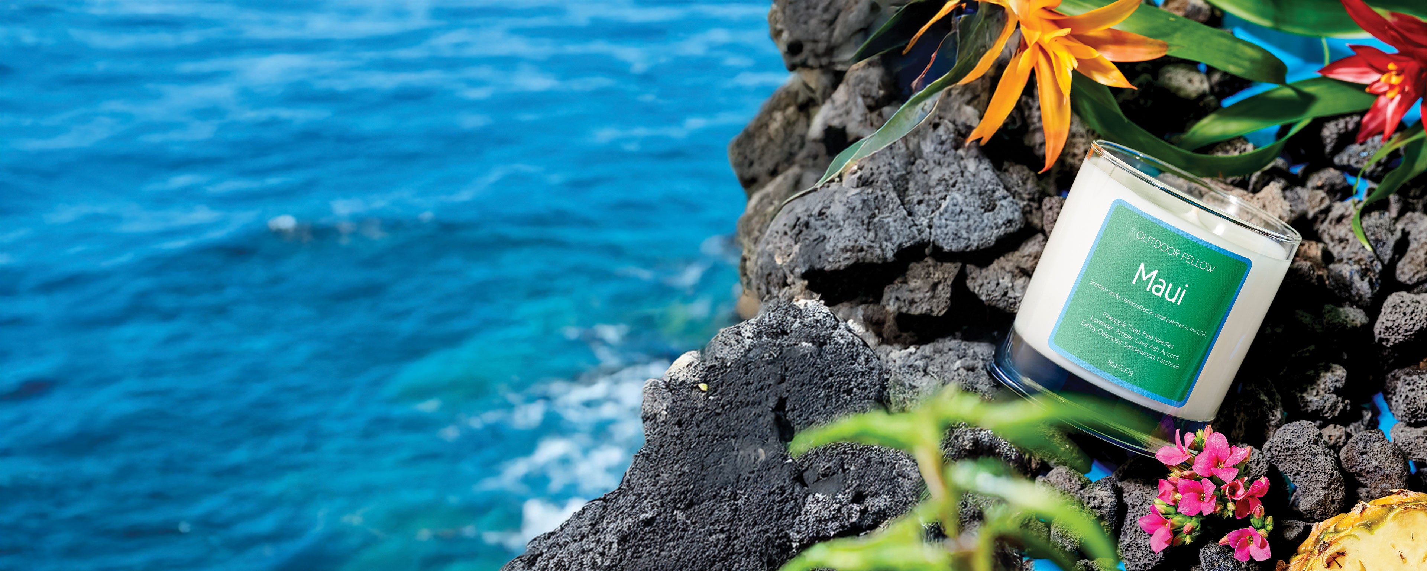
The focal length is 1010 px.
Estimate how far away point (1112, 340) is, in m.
0.344
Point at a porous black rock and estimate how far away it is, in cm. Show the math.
Location: (939, 370)
Edges: (888, 381), (995, 354)
Span in the image = √((995 − 888)² + (381 − 354)²) = 110 px
Actual span ≈ 4.2 cm
Distance = focal length × actual span / span in the image = 1010 × 4.2 / 110 = 38.6 cm
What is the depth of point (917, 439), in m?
0.354
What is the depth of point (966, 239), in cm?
40.5
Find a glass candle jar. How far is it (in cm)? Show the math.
Location: (1145, 299)
Edges: (1082, 427), (1213, 187)
Span in the image = √((1213 − 1082)² + (427 − 187)²) = 273 px
Actual span ≈ 9.3 cm
Distance = focal length × actual span / span in the image = 1010 × 9.3 / 273 = 34.4 cm
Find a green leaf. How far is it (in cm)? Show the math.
Location: (1156, 147)
Edges: (1070, 105), (1267, 164)
Span in the image = √((1267 − 1070)² + (164 − 105)²) = 206 px
Actual span ≈ 8.4 cm
Distance = focal length × actual span / span in the image = 1010 × 8.4 / 206 = 41.2 cm
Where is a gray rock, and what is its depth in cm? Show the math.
Location: (831, 236)
Edges: (752, 261), (905, 212)
Span in the image = √((905 − 752)² + (261 − 212)²) = 161 px
Actual span ≈ 6.5 cm
Distance = focal length × actual span / span in the image = 1010 × 6.5 / 161 = 40.8 cm
